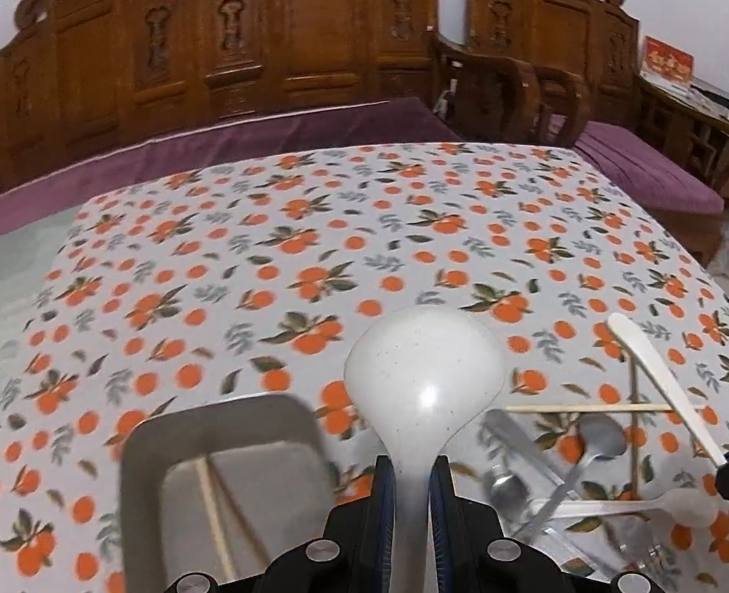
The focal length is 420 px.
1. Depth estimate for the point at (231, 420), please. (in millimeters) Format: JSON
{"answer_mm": 241}
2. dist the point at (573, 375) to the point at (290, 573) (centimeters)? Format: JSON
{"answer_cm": 30.5}
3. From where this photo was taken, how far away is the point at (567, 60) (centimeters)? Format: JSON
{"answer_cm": 117.8}
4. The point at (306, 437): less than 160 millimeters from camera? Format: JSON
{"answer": false}
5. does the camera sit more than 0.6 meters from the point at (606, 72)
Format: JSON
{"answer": true}
